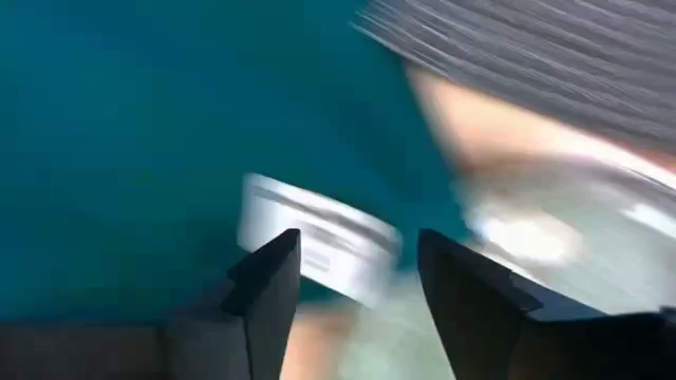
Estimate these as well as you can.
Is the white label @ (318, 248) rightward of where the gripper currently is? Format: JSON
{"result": false}
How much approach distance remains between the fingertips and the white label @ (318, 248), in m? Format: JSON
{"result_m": 0.048}
